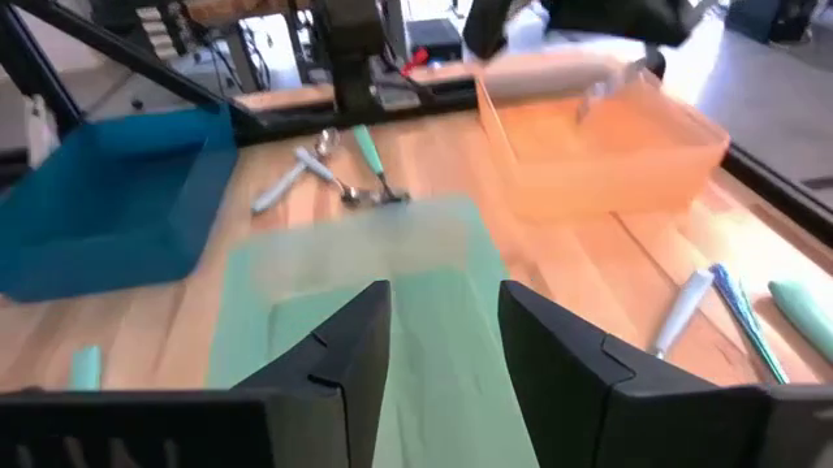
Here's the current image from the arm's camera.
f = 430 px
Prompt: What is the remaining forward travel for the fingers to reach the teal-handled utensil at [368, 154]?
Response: Looks like 40.7 centimeters.

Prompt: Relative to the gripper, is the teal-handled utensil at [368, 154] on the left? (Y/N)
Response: Y

